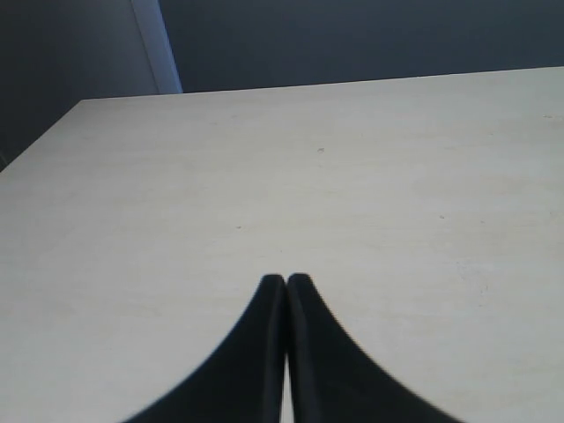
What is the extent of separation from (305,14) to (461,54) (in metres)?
0.33

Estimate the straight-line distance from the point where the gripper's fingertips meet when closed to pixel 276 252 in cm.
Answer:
26.3

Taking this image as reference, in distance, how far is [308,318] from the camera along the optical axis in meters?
0.09

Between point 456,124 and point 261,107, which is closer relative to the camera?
point 456,124

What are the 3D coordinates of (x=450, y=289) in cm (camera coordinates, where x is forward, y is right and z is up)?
(32.6, 12.7, -7.3)

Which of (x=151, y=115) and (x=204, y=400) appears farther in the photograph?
(x=151, y=115)

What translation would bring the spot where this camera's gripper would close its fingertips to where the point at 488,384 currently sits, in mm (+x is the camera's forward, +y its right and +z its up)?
(144, 124, -84)

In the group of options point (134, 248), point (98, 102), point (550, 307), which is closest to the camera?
point (550, 307)

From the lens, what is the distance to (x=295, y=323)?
0.295 feet

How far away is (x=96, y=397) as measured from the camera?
0.29 metres

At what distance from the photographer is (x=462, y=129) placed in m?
0.52

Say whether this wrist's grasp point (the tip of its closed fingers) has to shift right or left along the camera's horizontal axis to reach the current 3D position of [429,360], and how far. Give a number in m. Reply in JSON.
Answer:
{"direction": "right", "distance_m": 0.094}

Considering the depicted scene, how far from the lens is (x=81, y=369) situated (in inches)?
12.05

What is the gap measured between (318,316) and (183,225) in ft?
1.15

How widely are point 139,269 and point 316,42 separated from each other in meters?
0.68

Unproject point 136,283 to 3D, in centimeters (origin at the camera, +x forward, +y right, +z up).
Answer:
(37.0, -12.2, -7.8)

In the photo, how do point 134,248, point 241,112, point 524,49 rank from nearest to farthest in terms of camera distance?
1. point 134,248
2. point 241,112
3. point 524,49

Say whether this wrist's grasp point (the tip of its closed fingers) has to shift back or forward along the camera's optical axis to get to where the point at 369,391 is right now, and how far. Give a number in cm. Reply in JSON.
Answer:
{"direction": "back", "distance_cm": 5.4}

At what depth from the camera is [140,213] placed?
0.45m

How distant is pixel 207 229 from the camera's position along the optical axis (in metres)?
0.42

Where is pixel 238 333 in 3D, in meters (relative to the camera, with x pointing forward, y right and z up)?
(0.084, -0.008, -0.027)

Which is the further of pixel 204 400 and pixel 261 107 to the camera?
pixel 261 107

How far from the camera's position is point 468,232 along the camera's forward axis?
0.38 metres

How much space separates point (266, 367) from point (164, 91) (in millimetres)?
1000

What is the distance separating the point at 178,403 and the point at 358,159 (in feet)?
1.46

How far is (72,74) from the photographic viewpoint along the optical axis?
96.5cm

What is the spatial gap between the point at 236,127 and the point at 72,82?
58.0 cm
